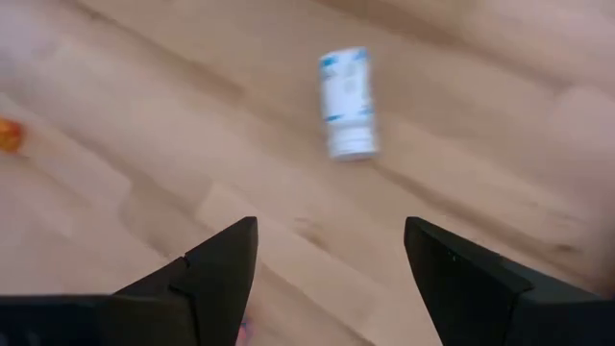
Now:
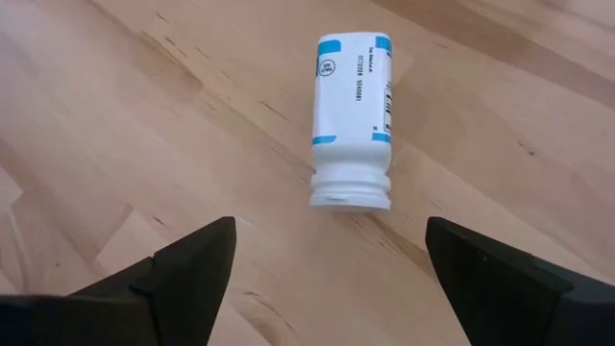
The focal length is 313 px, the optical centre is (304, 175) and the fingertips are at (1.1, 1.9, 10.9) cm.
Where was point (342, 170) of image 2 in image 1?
[347, 133]
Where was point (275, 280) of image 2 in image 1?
[317, 208]
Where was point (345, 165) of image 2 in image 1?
[348, 130]
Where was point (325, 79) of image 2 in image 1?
[328, 82]
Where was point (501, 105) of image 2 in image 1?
[440, 77]
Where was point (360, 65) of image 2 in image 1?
[348, 71]
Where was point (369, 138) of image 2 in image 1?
[359, 113]
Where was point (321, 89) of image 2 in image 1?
[327, 88]
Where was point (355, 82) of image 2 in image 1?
[346, 81]
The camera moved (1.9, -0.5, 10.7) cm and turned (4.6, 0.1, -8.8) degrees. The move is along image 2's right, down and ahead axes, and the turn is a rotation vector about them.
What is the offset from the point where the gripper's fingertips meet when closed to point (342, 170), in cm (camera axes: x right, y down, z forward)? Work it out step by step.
In image 1: (347, 133)
Lens distortion: small
Without the rotation = (347, 133) rotated by (-4.6, -0.1, 8.8) degrees = (350, 165)
Shift in x = 350 - 342 = 8 px, too small to triangulate
Estimated depth ~ 13.9 cm
Right of the camera = (x - centre x) * depth / focal length = (342 - 304) * 13.9 / 313 = 1.7 cm
Down from the camera = (y - centre y) * depth / focal length = (170 - 175) * 13.9 / 313 = -0.2 cm
From the fingertips = (right, down, depth) - fingertips = (1.7, -0.2, 13.9) - (1.1, 1.9, 10.9) = (0.6, -2.1, 3.0) cm
Between the fingers? no
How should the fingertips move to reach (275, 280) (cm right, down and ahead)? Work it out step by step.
In image 1: (317, 208)
Lens distortion: small
Without the rotation = (317, 208) rotated by (-4.6, -0.1, 8.8) degrees = (309, 235)
Shift in y = 235 - 280 = -45 px
Pixels from centre = 235 - 175 = 60 px
Depth = (focal length * move down - pixels from centre * move ahead) / shift = (313 * (-0.5) - 60 * 10.7) / (-45) = (-156.5 - 642) / (-45) = -798.5 / (-45) = 17.7 cm
Right of the camera = (x - centre x) * depth / focal length = (275 - 304) * 17.7 / 313 = -1.6 cm
Down from the camera = (y - centre y) * depth / focal length = (280 - 175) * 17.7 / 313 = 5.9 cm
From the fingertips = (right, down, depth) - fingertips = (-1.6, 5.9, 17.7) - (1.1, 1.9, 10.9) = (-2.7, 4.0, 6.8) cm
Between the fingers? no
